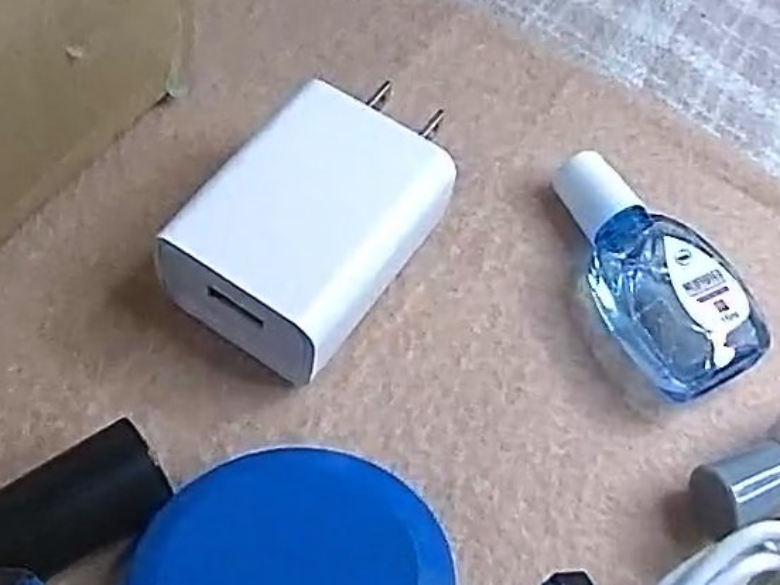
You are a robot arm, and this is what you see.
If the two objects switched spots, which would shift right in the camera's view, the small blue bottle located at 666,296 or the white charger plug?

The white charger plug

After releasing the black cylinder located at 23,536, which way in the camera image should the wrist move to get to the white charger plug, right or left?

Right

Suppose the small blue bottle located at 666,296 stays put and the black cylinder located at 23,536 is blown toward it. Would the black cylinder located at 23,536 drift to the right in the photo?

Yes

